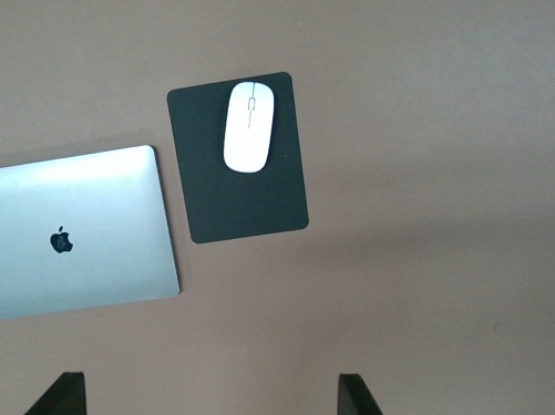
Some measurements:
- the mouse z distance from camera: 54.2cm
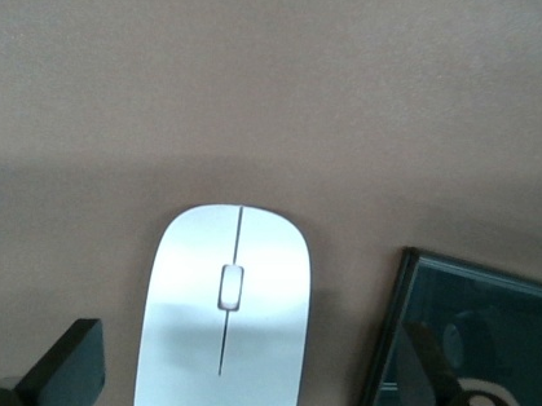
- the mouse z distance from camera: 17.0cm
